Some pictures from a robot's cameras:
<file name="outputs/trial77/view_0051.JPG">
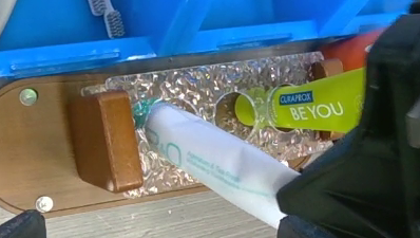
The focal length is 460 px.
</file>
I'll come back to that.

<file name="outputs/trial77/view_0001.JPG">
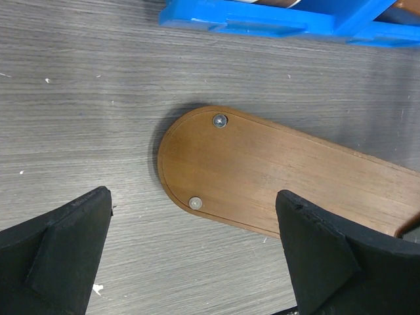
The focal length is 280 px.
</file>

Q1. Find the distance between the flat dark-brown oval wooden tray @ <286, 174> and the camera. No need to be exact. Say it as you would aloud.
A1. two hundred fifty-six millimetres

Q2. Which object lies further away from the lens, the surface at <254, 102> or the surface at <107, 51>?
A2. the surface at <254, 102>

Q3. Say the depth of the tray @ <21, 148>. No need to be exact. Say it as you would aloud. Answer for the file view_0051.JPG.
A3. three hundred six millimetres

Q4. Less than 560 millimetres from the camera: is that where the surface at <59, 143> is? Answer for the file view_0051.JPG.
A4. yes

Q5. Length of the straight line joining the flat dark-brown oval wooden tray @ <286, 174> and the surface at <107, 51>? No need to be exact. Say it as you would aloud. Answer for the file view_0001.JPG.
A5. one hundred eighty-one millimetres

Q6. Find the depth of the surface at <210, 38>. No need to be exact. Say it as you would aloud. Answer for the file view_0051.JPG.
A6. three hundred fifty-one millimetres

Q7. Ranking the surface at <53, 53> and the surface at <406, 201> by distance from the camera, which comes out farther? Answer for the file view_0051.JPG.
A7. the surface at <53, 53>

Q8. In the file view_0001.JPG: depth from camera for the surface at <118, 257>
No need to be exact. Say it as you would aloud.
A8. two hundred sixty-two millimetres

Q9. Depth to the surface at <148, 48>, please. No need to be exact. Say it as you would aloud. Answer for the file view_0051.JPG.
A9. three hundred twenty-five millimetres

